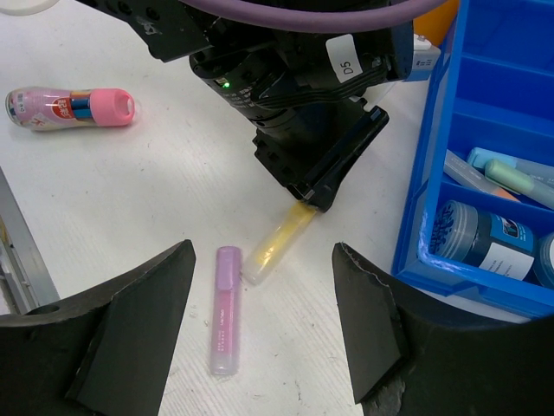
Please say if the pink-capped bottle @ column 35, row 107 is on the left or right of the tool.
left
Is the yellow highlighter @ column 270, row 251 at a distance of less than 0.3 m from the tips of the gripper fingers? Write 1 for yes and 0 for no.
1
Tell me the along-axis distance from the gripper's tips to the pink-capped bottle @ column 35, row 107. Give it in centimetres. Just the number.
24.6
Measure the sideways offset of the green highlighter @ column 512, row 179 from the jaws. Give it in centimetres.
right by 24.3
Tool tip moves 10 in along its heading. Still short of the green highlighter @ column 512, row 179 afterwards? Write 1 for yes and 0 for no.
0
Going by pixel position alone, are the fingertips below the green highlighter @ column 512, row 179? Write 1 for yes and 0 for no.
1
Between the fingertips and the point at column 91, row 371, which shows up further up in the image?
the fingertips
